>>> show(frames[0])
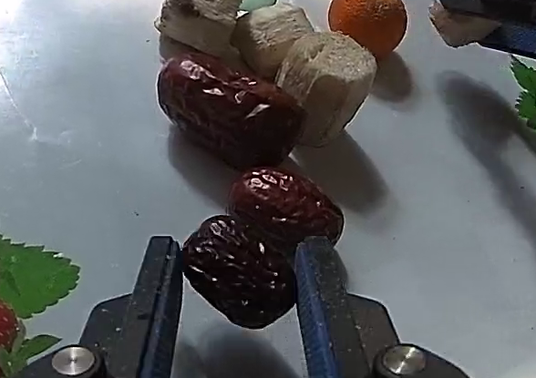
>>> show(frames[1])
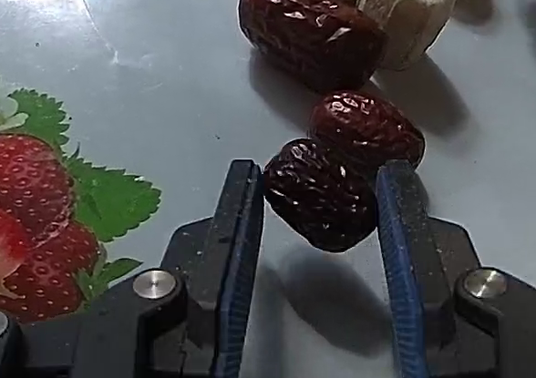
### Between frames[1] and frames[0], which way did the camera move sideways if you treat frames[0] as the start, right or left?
left

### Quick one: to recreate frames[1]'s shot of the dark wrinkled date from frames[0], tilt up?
no

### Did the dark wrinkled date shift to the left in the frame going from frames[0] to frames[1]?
no

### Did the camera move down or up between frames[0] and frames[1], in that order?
down

